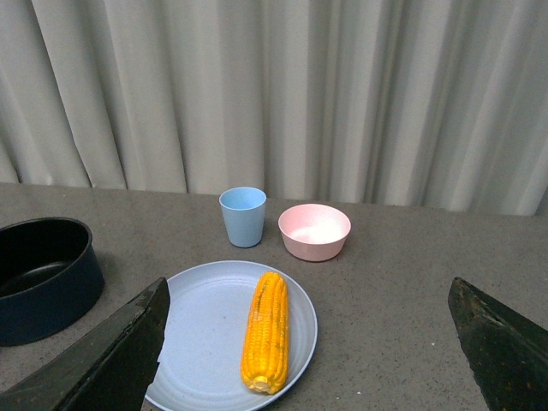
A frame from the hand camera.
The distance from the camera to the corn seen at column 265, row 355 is 13.5 inches.
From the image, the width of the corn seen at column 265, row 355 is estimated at 1.9 inches.
